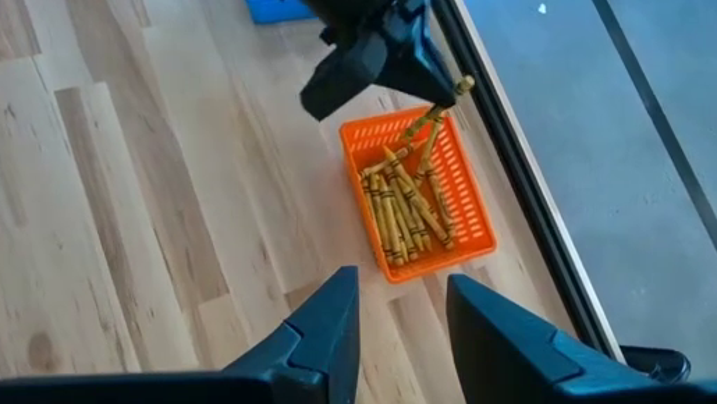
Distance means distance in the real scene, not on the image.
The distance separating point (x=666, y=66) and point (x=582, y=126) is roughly 1.8 feet.
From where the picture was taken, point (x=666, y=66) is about 6.0 feet away.
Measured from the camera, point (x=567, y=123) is 5.4 feet away.
